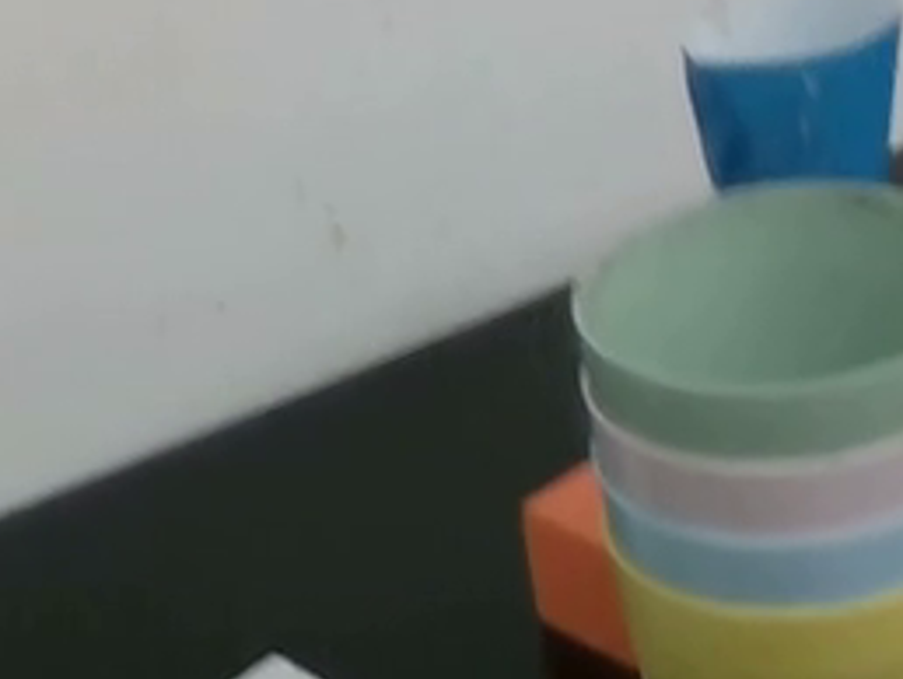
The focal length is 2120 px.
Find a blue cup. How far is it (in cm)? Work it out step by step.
Position in the image: (792, 71)
Opposite edges: (688, 84), (894, 74)
Apparent span = sqrt((894 - 688)^2 + (84 - 74)^2) = 206 px
Actual span: about 4.9 cm
Depth = focal length * actual span / apparent span = 2120 * 4.9 / 206 = 50.4 cm
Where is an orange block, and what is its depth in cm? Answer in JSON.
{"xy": [568, 547], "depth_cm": 52.1}
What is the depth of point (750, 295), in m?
0.421
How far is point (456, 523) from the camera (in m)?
0.599
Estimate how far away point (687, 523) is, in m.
0.390
